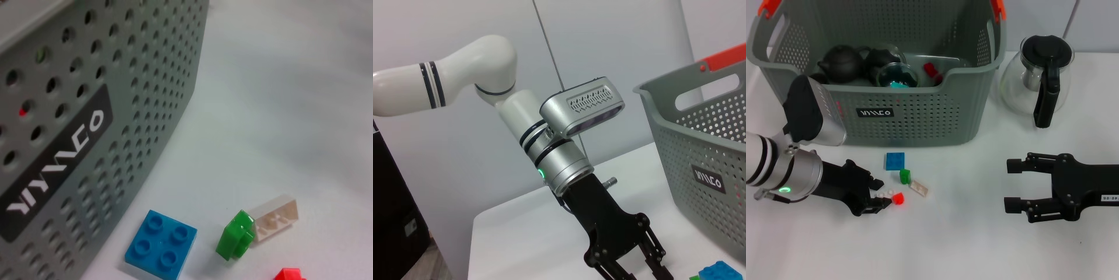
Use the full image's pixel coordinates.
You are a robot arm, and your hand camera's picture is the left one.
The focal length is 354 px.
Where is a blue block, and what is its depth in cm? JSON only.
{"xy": [161, 241], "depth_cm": 20.0}
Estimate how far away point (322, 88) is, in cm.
30.2
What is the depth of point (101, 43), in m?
0.11
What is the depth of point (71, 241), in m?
0.15
